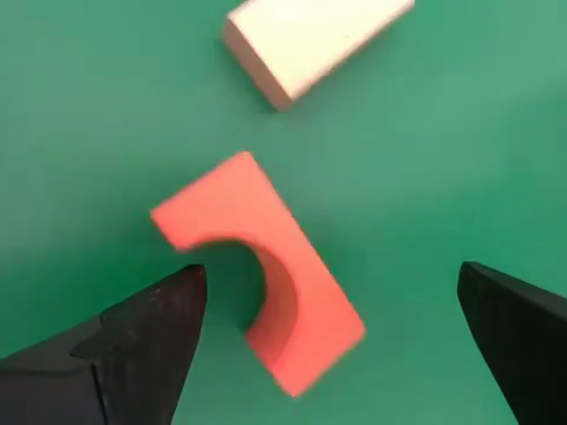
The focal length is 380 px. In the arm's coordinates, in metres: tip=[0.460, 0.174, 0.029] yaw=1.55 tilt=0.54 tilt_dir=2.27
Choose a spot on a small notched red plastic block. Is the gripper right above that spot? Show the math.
Small notched red plastic block: at (227, 208)
Where the gripper would land: (330, 283)
Gap right in the image ≈ -0.029 m
Gap up in the image ≈ 0.021 m
Image right, in the arm's axes = (cos(yaw), sin(yaw)) = (cos(1.55), sin(1.55)) = (0.021, 1.000)
Image up, in the arm's axes = (-sin(yaw), cos(yaw)) = (-1.000, 0.021)
Move = gap right · image right + gap up · image up = -0.029 · (0.021, 1.000) + 0.021 · (-1.000, 0.021) = (-0.022, -0.029) m
Target = tip + move = (0.460, 0.174) + (-0.022, -0.029) = (0.438, 0.145) m
Distance to move = √((-0.022)² + (-0.029)²) = 0.036 m
Lined up (within 0.02 m)? 0.036 ≥ 0.02, so no
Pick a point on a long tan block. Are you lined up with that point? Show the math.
Long tan block: at (293, 37)
Where the gripper would land: (330, 283)
Gap right in the image ≈ -0.006 m
Gap up in the image ≈ 0.075 m
Image right, in the arm's axes = (cos(yaw), sin(yaw)) = (cos(1.55), sin(1.55)) = (0.021, 1.000)
Image up, in the arm's axes = (-sin(yaw), cos(yaw)) = (-1.000, 0.021)
Move = gap right · image right + gap up · image up = -0.006 · (0.021, 1.000) + 0.075 · (-1.000, 0.021) = (-0.075, -0.004) m
Target = tip + move = (0.460, 0.174) + (-0.075, -0.004) = (0.385, 0.170) m
Distance to move = √((-0.075)² + (-0.004)²) = 0.075 m
Lined up (within 0.02 m)? 0.075 ≥ 0.02, so no
